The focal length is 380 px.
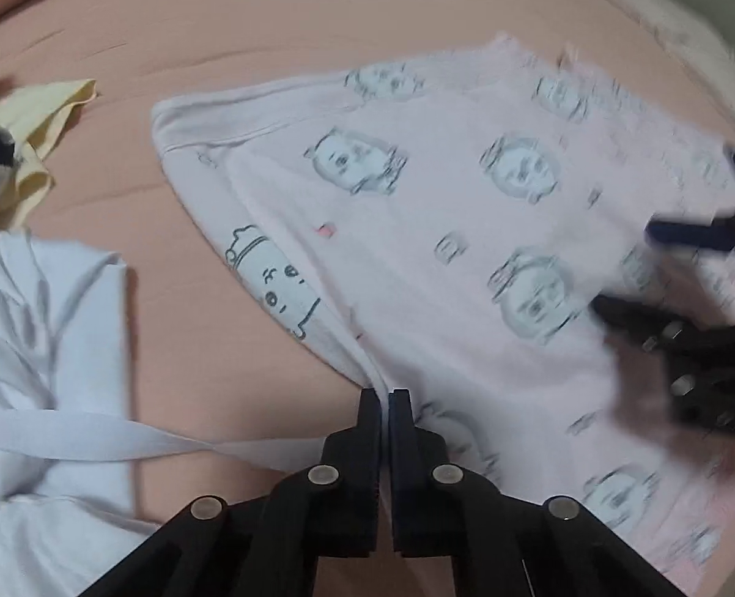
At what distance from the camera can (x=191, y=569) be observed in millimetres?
51

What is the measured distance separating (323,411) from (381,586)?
0.229ft

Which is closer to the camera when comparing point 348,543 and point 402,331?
point 348,543

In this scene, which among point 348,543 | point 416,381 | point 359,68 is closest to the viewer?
point 348,543

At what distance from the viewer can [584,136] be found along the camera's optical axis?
0.23 metres

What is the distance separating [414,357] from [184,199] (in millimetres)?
122

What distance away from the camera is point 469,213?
182 mm

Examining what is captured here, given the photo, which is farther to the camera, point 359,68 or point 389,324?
point 359,68

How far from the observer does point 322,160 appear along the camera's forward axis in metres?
0.18

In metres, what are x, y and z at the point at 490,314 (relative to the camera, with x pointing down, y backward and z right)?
(0.007, -0.163, 0.055)

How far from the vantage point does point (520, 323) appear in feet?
0.53

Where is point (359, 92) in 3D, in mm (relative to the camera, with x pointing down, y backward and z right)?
(-125, -204, -6)

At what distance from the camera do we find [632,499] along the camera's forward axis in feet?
0.45

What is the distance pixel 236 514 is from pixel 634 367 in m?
0.19

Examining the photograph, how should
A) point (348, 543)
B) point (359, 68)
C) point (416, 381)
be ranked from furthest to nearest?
point (359, 68) → point (416, 381) → point (348, 543)

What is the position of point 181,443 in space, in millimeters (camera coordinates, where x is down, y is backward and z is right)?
(52, -116, -67)

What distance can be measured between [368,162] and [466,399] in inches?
4.86

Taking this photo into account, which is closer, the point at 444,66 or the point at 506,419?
the point at 506,419

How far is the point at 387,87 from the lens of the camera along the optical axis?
0.21 meters

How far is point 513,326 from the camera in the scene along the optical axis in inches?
6.38

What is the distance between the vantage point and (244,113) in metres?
0.18

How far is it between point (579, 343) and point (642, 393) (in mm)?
51

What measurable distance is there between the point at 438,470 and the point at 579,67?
14.97 inches
